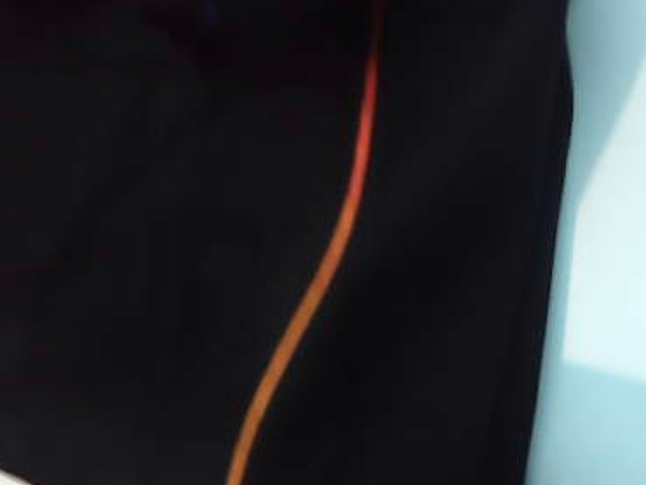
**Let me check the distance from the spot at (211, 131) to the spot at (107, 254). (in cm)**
4.5

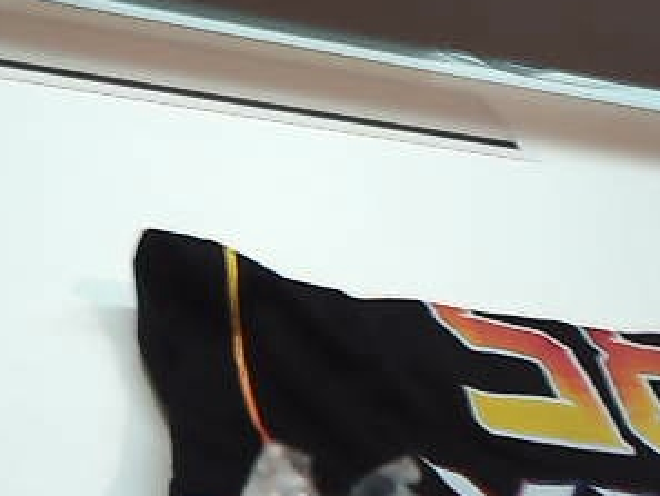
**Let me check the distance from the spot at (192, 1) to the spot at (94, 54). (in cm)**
11.4

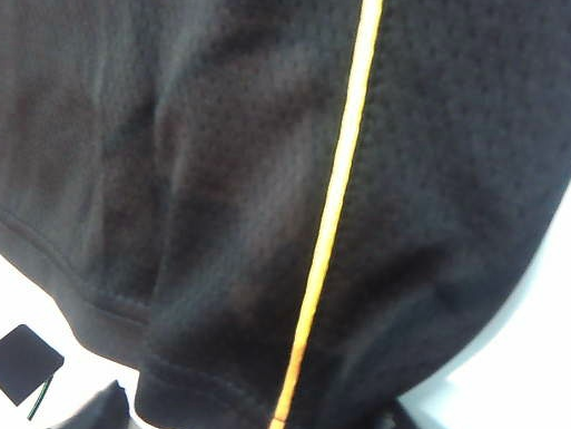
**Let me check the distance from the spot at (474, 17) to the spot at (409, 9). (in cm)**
1.1

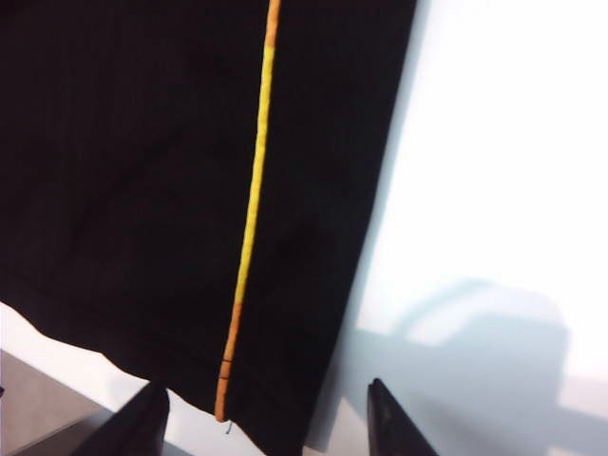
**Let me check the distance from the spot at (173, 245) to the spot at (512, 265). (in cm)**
11.2

